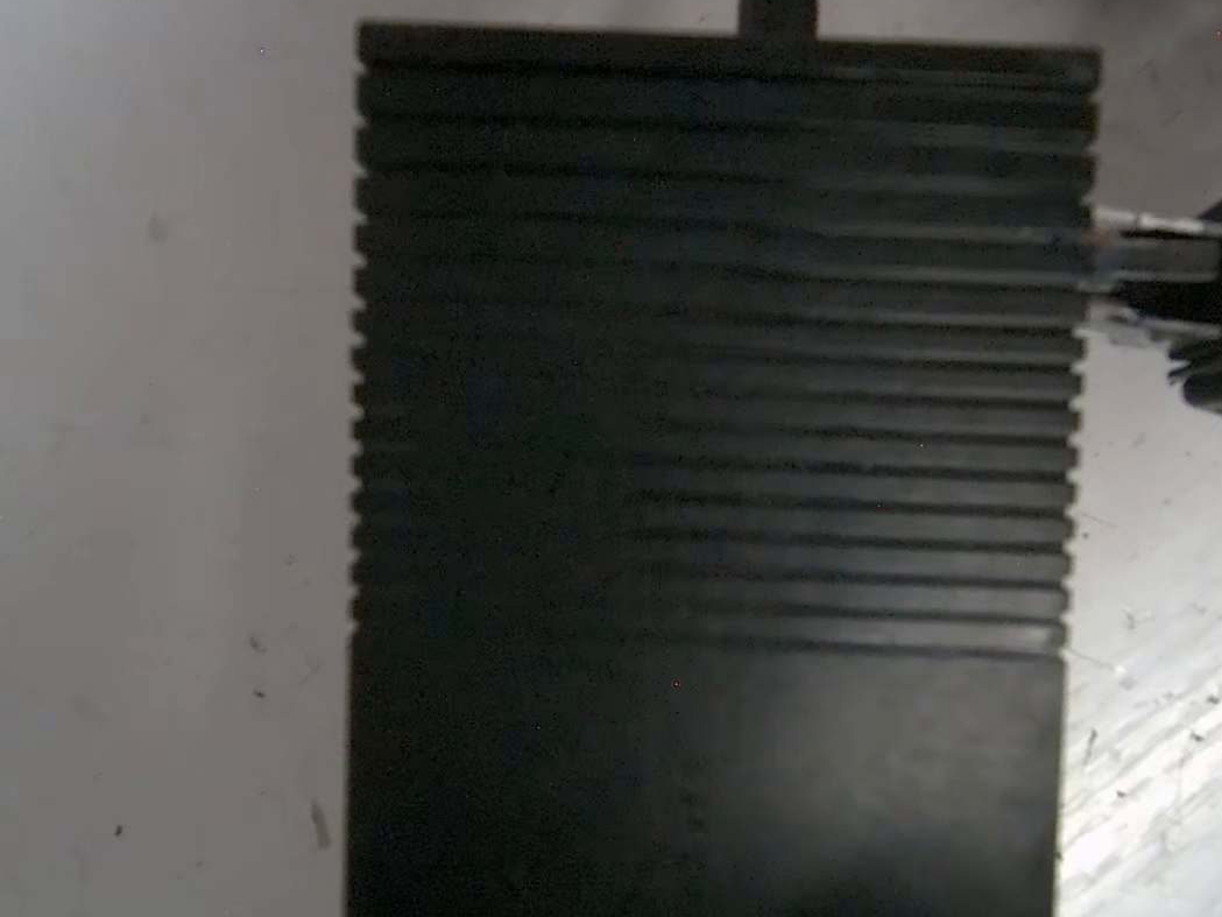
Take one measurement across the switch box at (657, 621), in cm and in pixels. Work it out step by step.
Physical span ≈ 6.3 cm
Edge pixels: (356, 616), (1063, 630)
Span in pixels = √((1063 − 356)² + (630 − 616)²) = 707 px
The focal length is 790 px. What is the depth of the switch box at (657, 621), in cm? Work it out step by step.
Depth = focal length × physical span ÷ span in pixels = 790 × 6.3 ÷ 707 = 7.0 cm
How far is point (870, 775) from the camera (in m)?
0.07
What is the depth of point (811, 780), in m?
0.07
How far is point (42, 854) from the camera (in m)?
0.14
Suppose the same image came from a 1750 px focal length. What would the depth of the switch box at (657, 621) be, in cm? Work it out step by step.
Depth = focal length × physical span ÷ span in pixels = 1750 × 6.3 ÷ 707 = 15.6 cm
